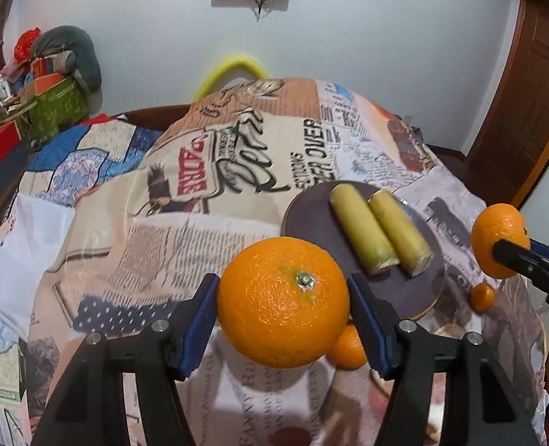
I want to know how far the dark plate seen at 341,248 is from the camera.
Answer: roughly 9.8 in
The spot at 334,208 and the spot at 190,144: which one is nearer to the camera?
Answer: the spot at 334,208
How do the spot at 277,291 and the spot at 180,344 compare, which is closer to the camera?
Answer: the spot at 180,344
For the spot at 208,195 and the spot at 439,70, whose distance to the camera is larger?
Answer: the spot at 439,70
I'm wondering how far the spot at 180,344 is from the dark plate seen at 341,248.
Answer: roughly 8.2 in
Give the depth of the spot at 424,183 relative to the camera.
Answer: roughly 15.0 in
